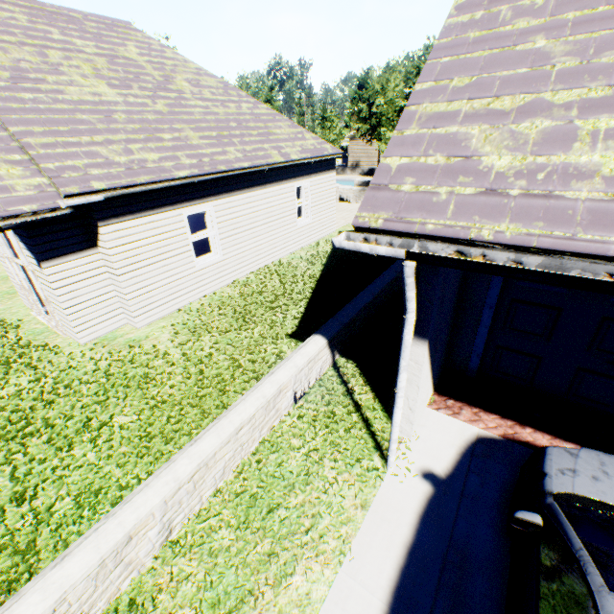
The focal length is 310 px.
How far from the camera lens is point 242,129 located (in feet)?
34.1

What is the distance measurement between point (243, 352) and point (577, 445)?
603 centimetres

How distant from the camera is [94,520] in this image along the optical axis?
12.9ft

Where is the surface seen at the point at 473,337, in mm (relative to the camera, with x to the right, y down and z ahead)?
(3007, 546, 5547)

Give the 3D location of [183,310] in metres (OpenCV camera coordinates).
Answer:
(-3.55, 0.10, 8.85)

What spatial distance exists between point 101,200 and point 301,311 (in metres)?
5.15

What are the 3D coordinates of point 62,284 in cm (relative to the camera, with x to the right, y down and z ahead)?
(-549, -51, 690)

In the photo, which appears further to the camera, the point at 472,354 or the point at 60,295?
the point at 60,295

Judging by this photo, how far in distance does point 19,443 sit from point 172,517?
3478 millimetres

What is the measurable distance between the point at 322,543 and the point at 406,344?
2.58m

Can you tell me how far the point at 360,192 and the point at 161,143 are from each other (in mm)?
14630

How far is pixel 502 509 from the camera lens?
12.6ft

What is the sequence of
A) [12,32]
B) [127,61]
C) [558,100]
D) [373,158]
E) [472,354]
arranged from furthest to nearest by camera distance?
[373,158] > [127,61] > [12,32] > [472,354] > [558,100]

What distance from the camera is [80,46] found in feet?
27.9

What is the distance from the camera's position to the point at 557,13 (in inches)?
115

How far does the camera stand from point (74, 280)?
7.07 m

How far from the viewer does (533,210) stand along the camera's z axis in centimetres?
226

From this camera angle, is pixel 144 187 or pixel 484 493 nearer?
pixel 484 493

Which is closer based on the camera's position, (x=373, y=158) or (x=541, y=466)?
(x=541, y=466)

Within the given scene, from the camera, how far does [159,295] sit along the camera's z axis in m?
8.32

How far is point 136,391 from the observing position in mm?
5969

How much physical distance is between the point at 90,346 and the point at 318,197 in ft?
32.9

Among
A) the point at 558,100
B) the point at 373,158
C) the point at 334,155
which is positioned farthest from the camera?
the point at 373,158
